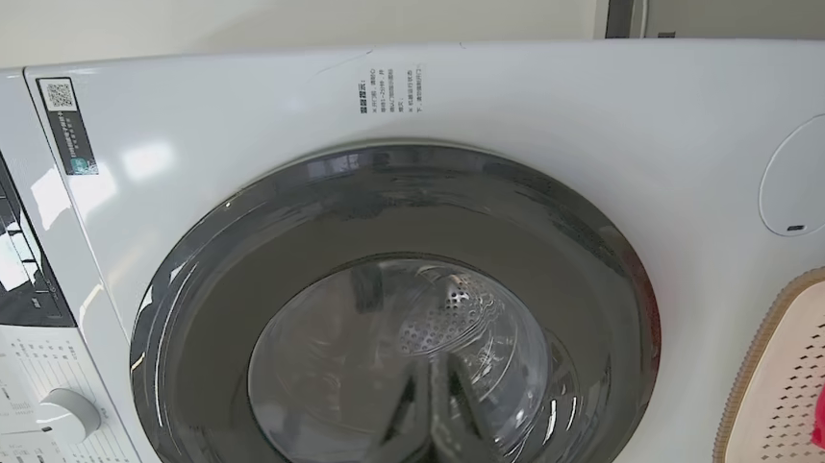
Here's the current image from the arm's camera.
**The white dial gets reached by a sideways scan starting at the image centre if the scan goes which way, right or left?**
left

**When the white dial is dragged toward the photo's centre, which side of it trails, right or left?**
left

